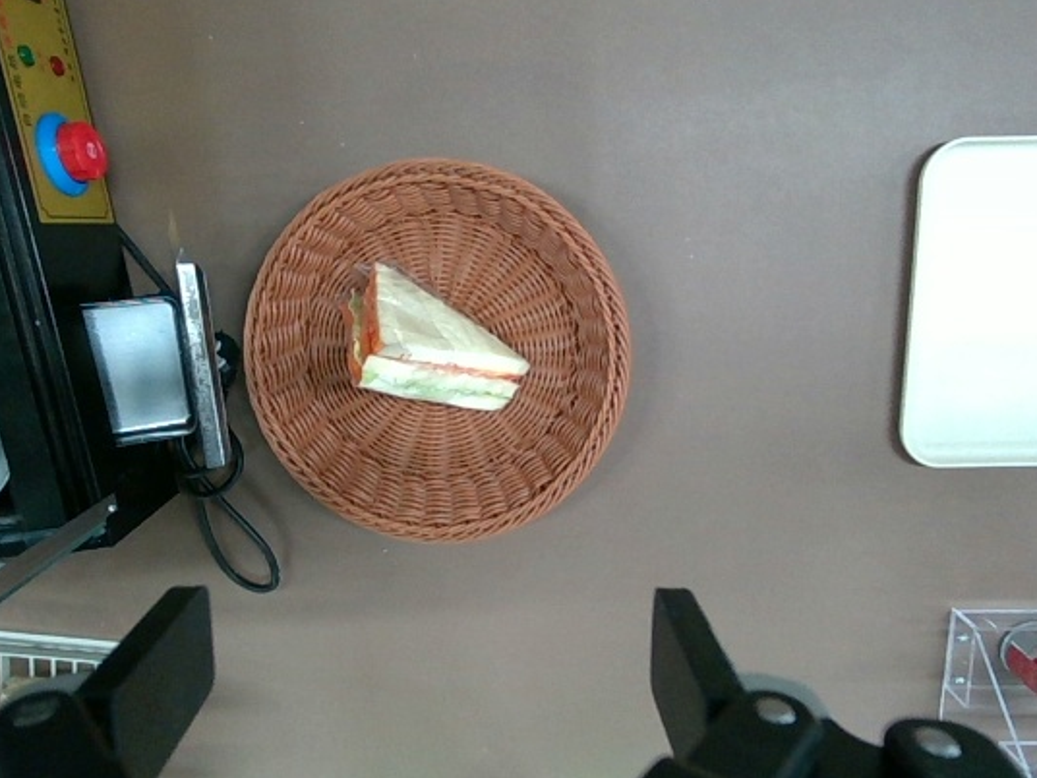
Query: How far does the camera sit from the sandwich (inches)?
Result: Close to 20.1 inches.
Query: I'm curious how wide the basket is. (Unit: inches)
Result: 11.4 inches
